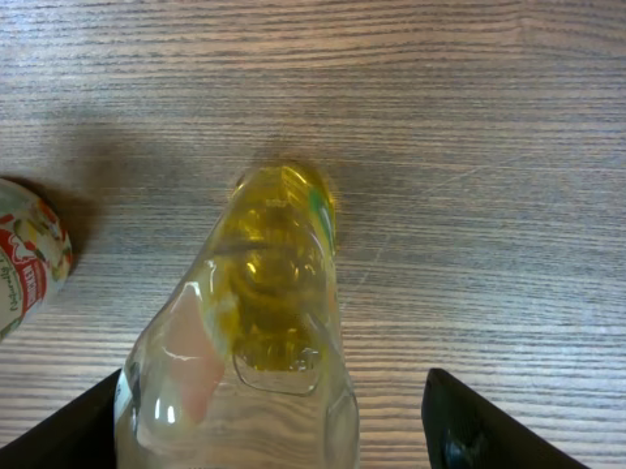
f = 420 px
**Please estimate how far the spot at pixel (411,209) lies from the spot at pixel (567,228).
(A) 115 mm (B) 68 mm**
B

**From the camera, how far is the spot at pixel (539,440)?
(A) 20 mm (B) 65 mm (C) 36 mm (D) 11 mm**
B

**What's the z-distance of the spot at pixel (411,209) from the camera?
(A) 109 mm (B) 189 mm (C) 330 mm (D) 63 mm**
B

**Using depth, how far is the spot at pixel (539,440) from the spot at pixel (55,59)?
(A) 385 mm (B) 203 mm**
B

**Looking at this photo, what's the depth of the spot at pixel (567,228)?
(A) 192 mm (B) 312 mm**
A

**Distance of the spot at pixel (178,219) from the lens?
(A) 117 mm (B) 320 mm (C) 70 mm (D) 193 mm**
D

